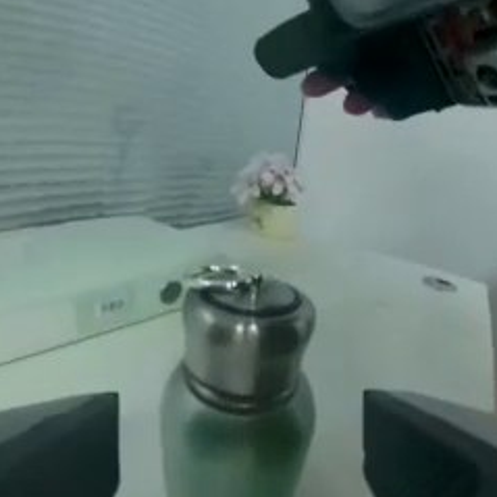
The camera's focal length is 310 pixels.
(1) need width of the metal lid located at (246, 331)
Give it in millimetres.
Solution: 43 millimetres
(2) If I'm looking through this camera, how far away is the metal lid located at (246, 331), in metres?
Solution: 0.101 metres
